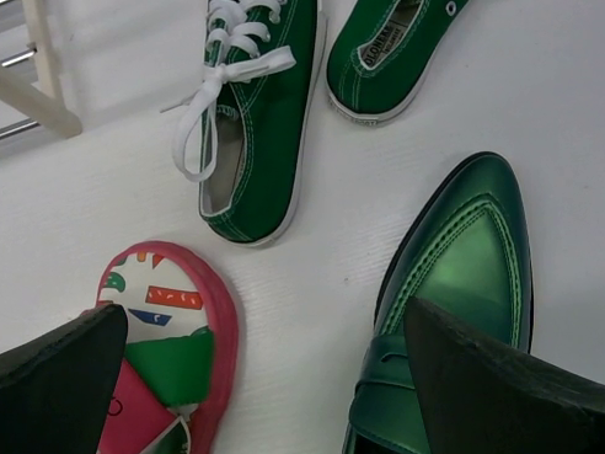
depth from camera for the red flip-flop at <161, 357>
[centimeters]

approximately 29.6 cm

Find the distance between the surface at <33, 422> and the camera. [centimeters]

approximately 9.0 cm

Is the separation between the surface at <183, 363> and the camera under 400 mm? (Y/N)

Y

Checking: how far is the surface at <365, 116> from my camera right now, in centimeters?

approximately 34.8 cm

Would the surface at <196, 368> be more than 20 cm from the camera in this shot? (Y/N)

Y

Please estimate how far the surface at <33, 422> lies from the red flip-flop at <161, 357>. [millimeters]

approximately 214 mm

